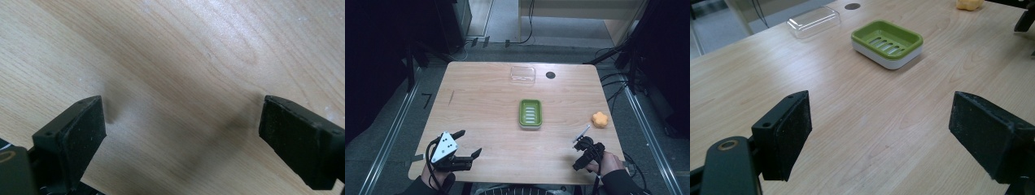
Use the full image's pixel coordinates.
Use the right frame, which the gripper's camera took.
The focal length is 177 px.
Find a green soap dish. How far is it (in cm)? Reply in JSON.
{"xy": [887, 41], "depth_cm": 37.8}
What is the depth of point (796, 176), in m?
0.22
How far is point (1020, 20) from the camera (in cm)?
35.8
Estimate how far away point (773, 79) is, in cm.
34.9
